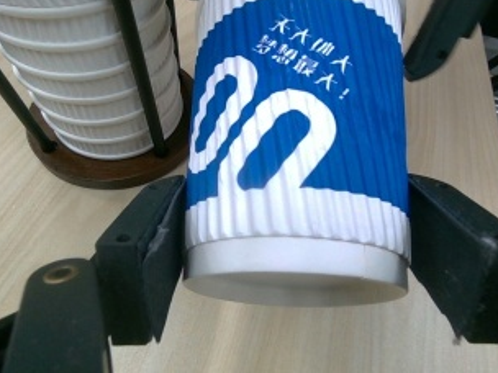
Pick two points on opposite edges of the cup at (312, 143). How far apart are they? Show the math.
True size ≈ 4.8 cm
Endpoints: (190, 143), (405, 143)
Size in the image = 405 - 190 = 215 px
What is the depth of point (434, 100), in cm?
27.9
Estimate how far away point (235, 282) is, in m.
0.076
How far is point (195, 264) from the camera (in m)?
0.074
